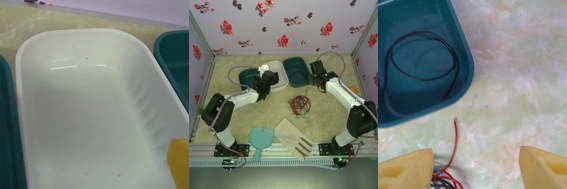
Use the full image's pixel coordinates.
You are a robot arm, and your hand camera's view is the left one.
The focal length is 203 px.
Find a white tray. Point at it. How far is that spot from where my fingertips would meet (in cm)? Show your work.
Where the fingertips would meet: at (71, 136), depth ≈ 9.5 cm
White tray: at (84, 104), depth ≈ 26.5 cm
Ahead = object depth − fingertip depth = 26.5 − 9.5 = 17.0 cm
Right of the fingertips ≈ 1.9 cm
Down from the fingertips ≈ 1.1 cm
Distance = √(ahead² + right² + down²) = √(17.0² + 1.9² + 1.1²) = 17.1 cm
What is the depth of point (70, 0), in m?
0.413
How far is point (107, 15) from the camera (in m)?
0.418
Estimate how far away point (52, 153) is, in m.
0.222
